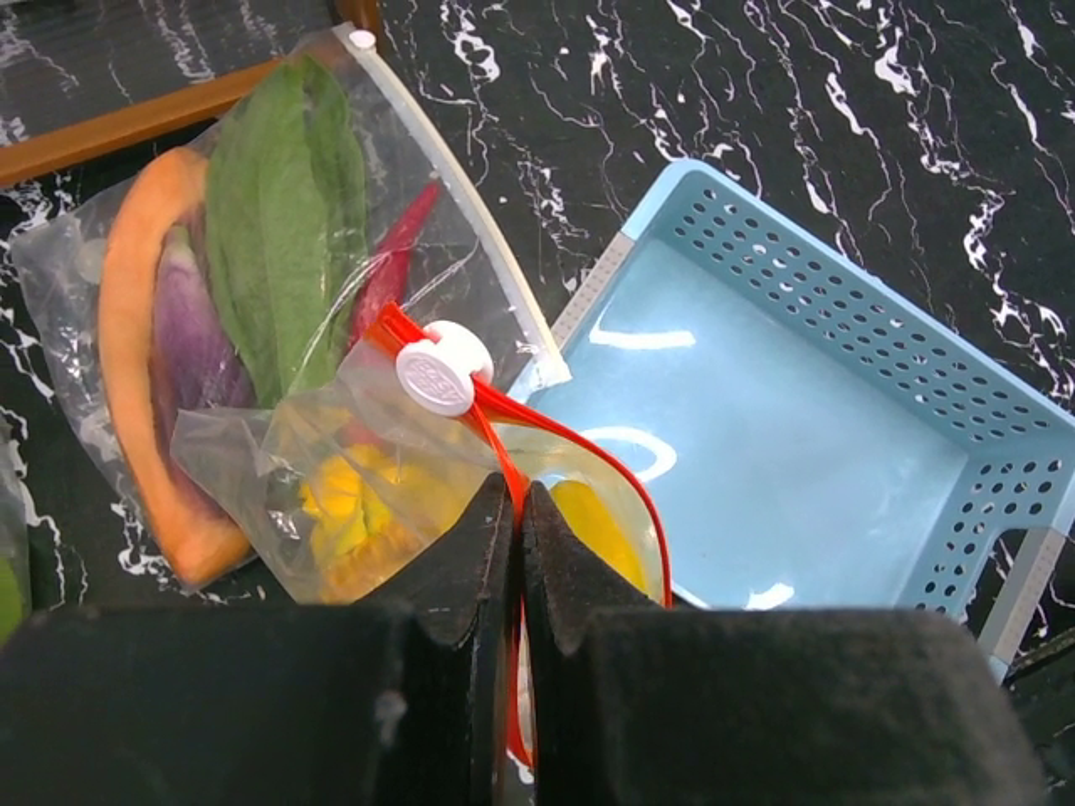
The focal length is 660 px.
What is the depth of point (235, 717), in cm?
3.0
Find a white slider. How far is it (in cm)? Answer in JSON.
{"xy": [439, 368], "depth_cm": 11.3}
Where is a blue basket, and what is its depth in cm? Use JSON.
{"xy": [830, 452], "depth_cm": 43.4}
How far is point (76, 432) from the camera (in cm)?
36.6
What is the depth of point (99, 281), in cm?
37.0
